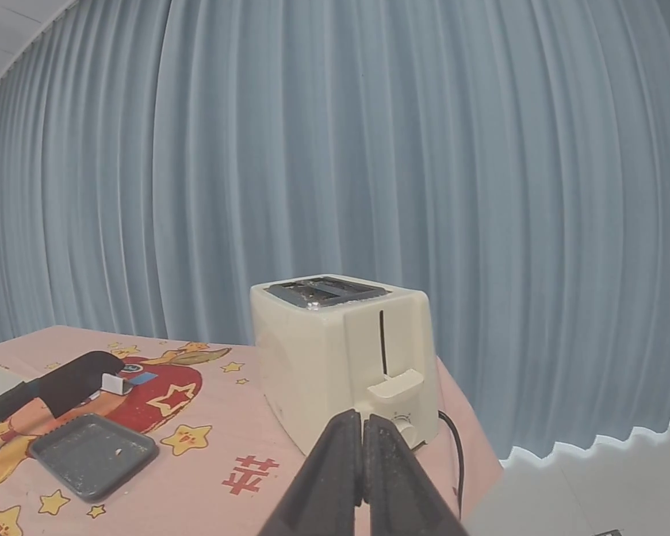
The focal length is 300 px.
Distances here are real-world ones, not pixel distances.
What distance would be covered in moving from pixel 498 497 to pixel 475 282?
2.626 ft

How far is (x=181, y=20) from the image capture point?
106.4 cm

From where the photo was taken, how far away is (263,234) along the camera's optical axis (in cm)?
110.5

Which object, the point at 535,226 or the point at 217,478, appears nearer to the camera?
the point at 217,478

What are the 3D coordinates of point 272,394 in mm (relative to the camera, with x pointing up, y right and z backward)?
(-149, -75, -338)

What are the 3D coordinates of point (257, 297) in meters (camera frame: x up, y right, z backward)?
(-0.035, -0.094, -0.357)

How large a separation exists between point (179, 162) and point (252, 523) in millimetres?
1321

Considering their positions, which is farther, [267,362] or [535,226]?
[535,226]

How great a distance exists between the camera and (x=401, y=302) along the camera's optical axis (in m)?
0.256

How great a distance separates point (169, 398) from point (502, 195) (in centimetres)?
102.5

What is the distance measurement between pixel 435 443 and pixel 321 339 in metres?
0.173

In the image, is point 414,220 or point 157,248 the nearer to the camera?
point 414,220

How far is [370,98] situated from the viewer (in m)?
0.956

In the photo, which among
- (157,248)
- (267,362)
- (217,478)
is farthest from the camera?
(157,248)

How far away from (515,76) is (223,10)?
1248mm

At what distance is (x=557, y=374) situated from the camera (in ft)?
2.924

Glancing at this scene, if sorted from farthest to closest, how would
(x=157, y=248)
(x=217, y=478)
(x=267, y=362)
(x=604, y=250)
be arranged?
1. (x=157, y=248)
2. (x=604, y=250)
3. (x=267, y=362)
4. (x=217, y=478)

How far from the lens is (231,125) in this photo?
105.9 centimetres

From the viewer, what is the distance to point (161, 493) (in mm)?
220

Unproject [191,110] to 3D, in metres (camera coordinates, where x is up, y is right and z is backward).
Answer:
(0.641, -0.600, -1.089)

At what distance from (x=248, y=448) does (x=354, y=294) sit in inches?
8.07

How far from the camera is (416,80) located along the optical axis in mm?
896

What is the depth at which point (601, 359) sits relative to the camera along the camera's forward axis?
839 millimetres
